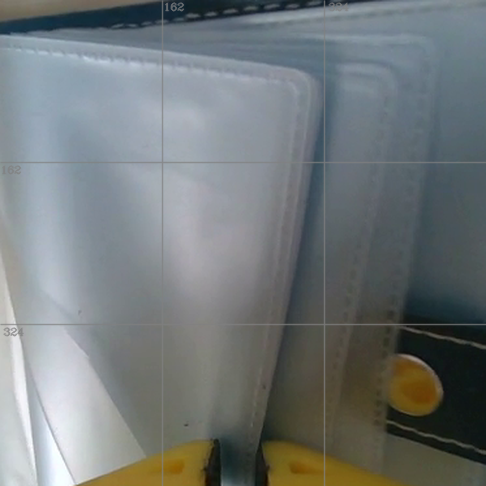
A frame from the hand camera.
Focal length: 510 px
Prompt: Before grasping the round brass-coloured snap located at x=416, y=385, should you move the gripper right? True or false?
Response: True

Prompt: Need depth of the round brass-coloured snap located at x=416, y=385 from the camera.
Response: ~0.069 metres

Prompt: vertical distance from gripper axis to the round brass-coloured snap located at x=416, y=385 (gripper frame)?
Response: 0.029 metres up

